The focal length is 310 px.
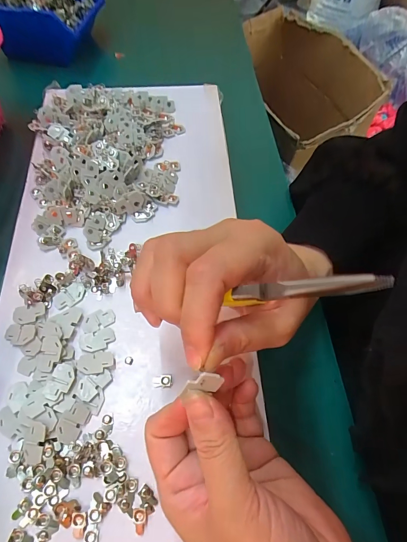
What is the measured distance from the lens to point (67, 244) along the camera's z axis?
27.9 cm

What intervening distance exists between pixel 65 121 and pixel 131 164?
10.2 cm

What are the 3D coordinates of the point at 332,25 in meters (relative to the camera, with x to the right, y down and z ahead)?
(0.723, -1.368, 2.033)

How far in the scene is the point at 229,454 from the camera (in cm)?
13.3

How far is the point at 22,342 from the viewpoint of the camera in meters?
0.223

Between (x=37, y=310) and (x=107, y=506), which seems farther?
(x=37, y=310)

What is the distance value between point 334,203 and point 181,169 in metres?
0.151

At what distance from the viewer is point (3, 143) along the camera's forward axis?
43.5cm

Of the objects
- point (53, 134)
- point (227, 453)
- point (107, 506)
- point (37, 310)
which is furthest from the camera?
point (53, 134)

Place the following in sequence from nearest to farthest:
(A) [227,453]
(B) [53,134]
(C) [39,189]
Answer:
(A) [227,453]
(C) [39,189]
(B) [53,134]

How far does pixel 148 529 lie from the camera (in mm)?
171

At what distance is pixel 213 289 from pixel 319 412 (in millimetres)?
163

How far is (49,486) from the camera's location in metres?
0.177

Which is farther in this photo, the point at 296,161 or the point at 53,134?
the point at 296,161

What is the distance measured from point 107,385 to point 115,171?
203mm

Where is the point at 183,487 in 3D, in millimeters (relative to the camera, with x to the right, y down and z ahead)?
(-10, 111, 147)

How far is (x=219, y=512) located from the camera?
122 millimetres

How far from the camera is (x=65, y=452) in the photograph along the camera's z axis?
0.188m

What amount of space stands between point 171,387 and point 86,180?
0.210 meters

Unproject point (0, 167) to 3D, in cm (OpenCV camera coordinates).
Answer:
(-27.9, -13.9, 43.6)

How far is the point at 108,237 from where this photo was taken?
0.284m

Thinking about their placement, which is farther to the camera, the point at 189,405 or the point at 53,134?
the point at 53,134
